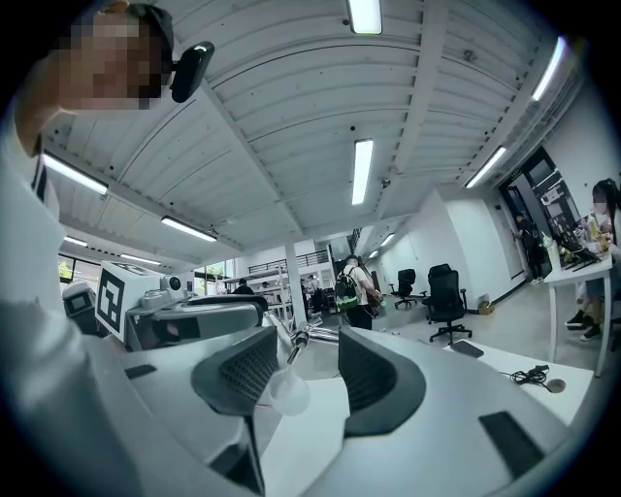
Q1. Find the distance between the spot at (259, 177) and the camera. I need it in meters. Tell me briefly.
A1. Looks like 1.80 meters.

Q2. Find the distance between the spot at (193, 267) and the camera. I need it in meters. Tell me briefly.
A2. Looks like 4.02 meters.

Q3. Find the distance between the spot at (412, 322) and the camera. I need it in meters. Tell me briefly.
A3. Looks like 2.73 meters.

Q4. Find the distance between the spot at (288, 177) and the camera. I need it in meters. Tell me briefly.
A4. Looks like 2.10 meters.

